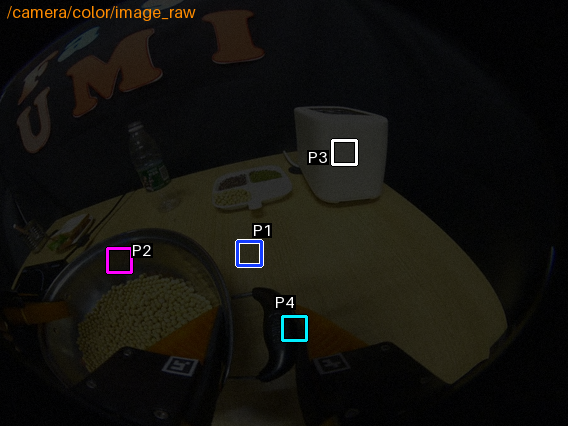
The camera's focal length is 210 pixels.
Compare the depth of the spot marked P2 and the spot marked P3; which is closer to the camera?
spot marked P2
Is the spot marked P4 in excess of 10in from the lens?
no
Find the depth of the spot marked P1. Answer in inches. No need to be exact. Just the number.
11
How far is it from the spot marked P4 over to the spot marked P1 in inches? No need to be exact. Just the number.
7
